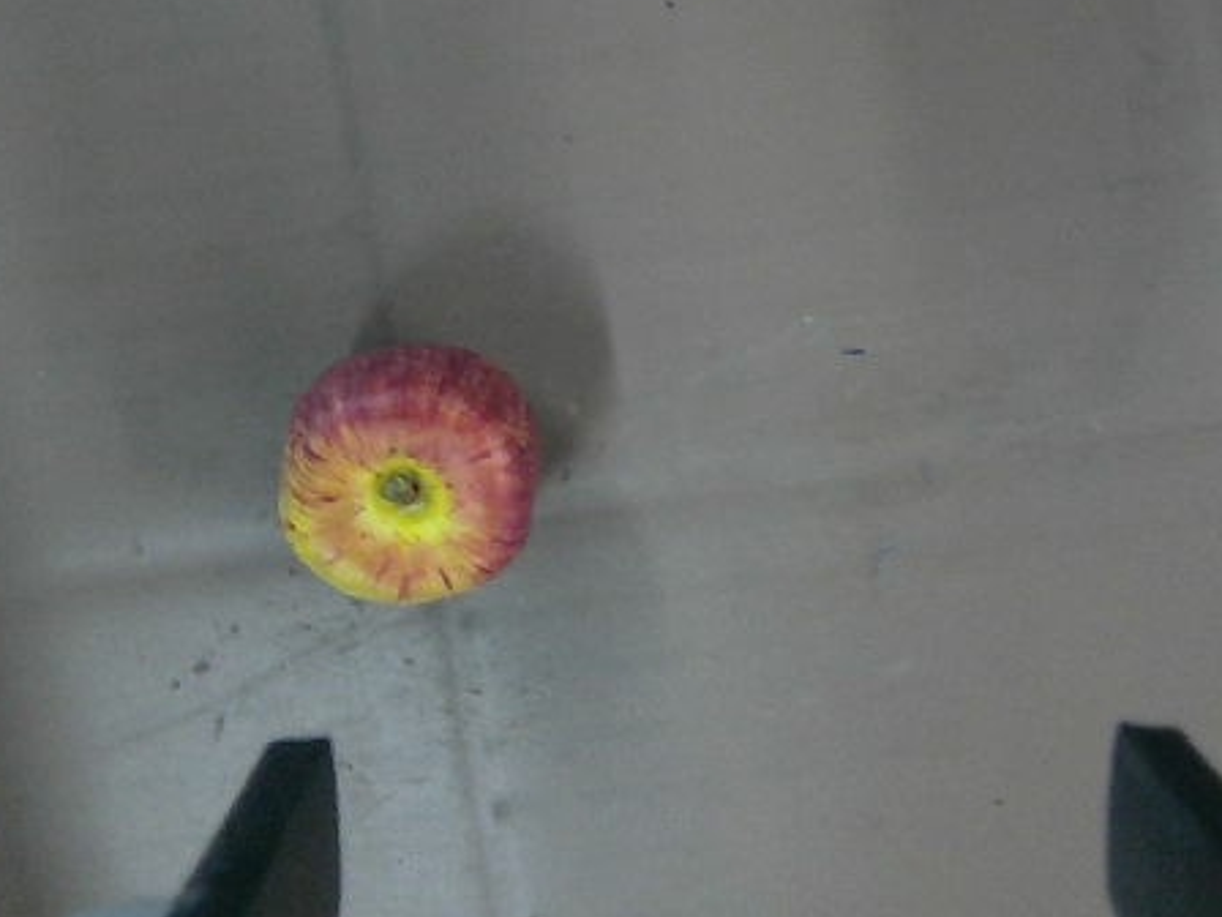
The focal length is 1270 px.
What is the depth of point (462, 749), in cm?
38.4
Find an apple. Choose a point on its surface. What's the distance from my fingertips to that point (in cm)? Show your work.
Where the fingertips would meet: at (716, 765), depth ≈ 16.0 cm
Apple: at (413, 440), depth ≈ 31.5 cm
Ahead = object depth - fingertip depth = 31.5 - 16.0 = 15.5 cm
Right of the fingertips ≈ -6.4 cm
Down from the fingertips ≈ -2.5 cm
Total distance = √(ahead² + right² + down²) = √(15.5² + (-6.4)² + (-2.5)²) = 17.0 cm
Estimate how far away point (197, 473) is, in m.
0.381
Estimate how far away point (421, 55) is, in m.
0.367
